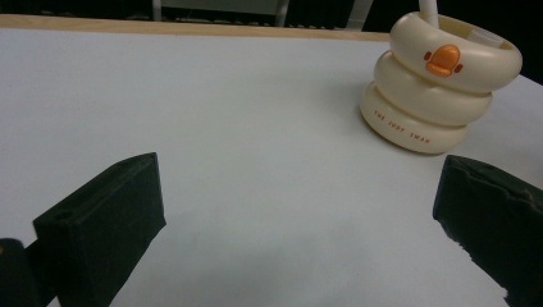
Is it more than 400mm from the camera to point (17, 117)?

no

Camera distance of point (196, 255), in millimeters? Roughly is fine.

146mm, roughly.

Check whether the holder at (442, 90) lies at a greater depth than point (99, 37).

no

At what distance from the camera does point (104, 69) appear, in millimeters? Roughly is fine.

Roughly 255mm from the viewpoint.

